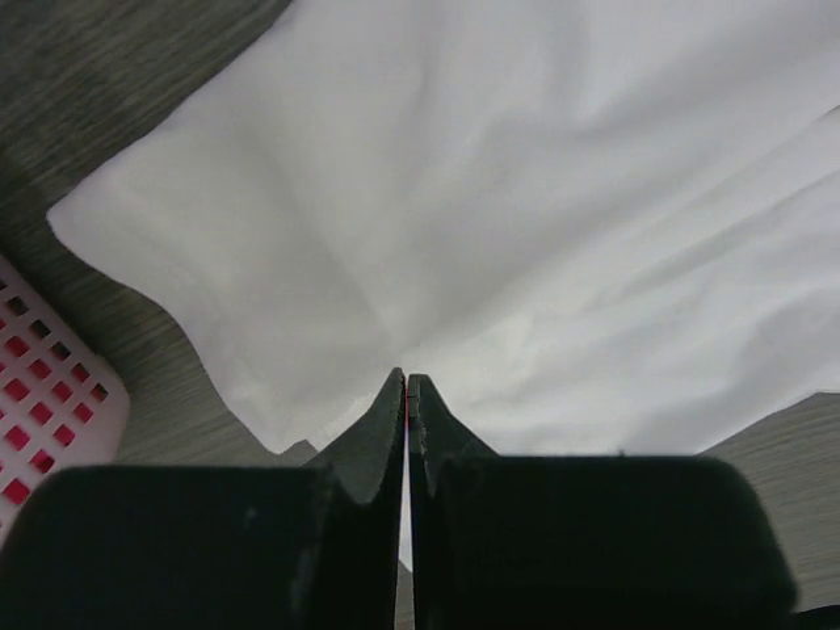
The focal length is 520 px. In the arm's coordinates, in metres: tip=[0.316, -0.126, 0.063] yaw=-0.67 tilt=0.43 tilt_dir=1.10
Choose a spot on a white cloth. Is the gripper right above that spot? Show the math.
White cloth: at (561, 209)
Where the gripper would land: (422, 309)
Gap right in the image ≈ 0.046 m
Gap up in the image ≈ 0.039 m
Image right, in the arm's axes = (cos(yaw), sin(yaw)) = (cos(-0.67), sin(-0.67)) = (0.784, -0.621)
Image up, in the arm's axes = (-sin(yaw), cos(yaw)) = (0.621, 0.784)
Move = gap right × image right + gap up × image up = 0.046 × (0.784, -0.621) + 0.039 × (0.621, 0.784) = (0.060, 0.002) m
Target = tip + move = (0.316, -0.126) + (0.060, 0.002) = (0.376, -0.124) m
Distance to move = √(0.060² + 0.002²) = 0.060 m
Lined up (within 0.02 m)? 0.060 ≥ 0.02, so no
